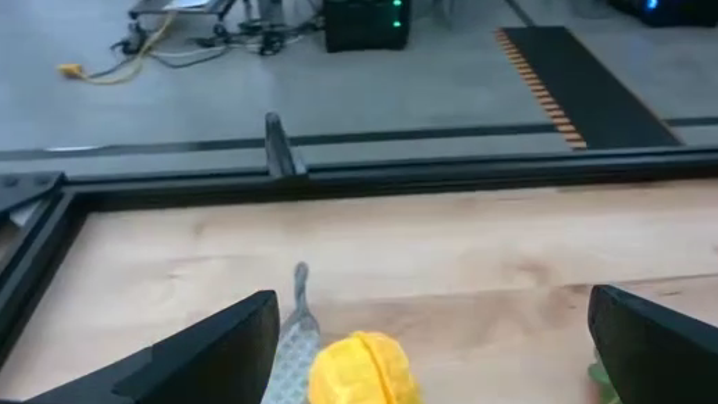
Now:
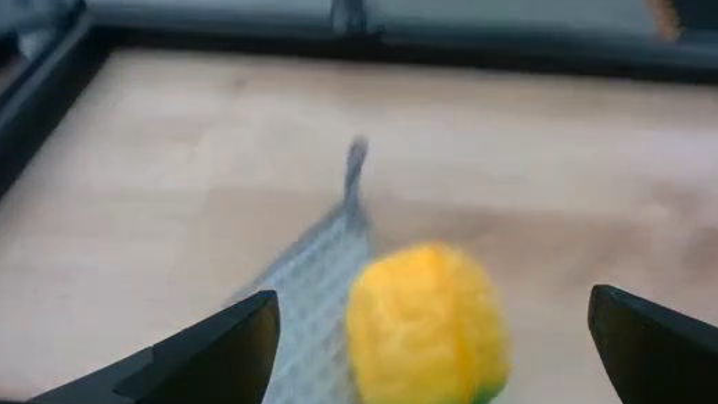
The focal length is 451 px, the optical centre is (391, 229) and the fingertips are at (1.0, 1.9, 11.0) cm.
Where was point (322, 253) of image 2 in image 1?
[284, 353]
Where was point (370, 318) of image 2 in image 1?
[323, 389]
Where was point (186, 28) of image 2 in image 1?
[151, 190]
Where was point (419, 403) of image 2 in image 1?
out of view
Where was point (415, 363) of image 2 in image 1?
out of view
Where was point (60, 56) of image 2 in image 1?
[54, 221]
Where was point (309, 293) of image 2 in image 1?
[279, 383]
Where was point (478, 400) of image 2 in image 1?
out of view
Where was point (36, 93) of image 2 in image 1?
[38, 255]
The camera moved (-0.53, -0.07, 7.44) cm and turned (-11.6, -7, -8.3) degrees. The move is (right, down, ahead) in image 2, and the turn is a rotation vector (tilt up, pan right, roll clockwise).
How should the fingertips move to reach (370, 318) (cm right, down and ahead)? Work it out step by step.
In image 1: (323, 389)
Lens distortion: small
Without the rotation = (323, 389) rotated by (11.6, 7, 8.3) degrees = (366, 284)
Shift in y = 284 - 318 = -34 px
Pixels from centre = 284 - 229 = 55 px
Depth = (focal length * move down - pixels from centre * move ahead) / shift = (451 * (-0.07) - 55 * 7.44) / (-34) = (-31.57 - 409.2) / (-34) = -440.77 / (-34) = 13.0 cm
Right of the camera = (x - centre x) * depth / focal length = (370 - 391) * 13.0 / 451 = -0.6 cm
Down from the camera = (y - centre y) * depth / focal length = (318 - 229) * 13.0 / 451 = 2.6 cm
Offset = (right, down, depth) - fingertips = (-0.6, 2.6, 13.0) - (1.0, 1.9, 11.0) = (-1.6, 0.7, 2.0) cm
Between the fingers? no
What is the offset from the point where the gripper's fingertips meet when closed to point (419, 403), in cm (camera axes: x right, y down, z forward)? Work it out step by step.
In image 1: out of view, so can't triangulate
Estimated depth: about 12.3 cm
Right of the camera = (x - centre x) * depth / focal length = (419 - 391) * 12.3 / 451 = 0.8 cm
Down from the camera = (y - centre y) * depth / focal length = (403 - 229) * 12.3 / 451 = 4.7 cm
Offset = (right, down, depth) - fingertips = (0.8, 4.7, 12.3) - (1.0, 1.9, 11.0) = (-0.2, 2.8, 1.3) cm
Between the fingers? no
